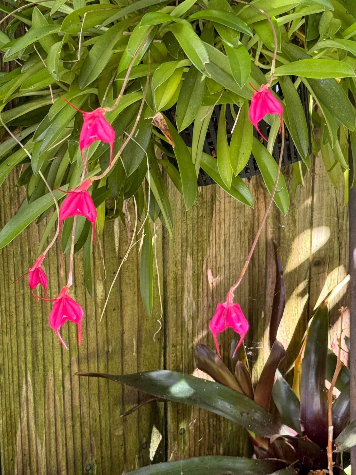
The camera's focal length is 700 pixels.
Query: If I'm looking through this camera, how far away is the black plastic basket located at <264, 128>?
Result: That's 63.5cm.
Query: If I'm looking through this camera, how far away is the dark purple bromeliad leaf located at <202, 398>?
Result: That's 79.6cm.
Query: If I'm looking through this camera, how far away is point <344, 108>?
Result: That's 56.8cm.
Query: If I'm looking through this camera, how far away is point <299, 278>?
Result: That's 94.1cm.
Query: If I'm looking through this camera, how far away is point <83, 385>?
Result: That's 82.8cm.
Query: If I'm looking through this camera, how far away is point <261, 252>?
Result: That's 91.3cm.
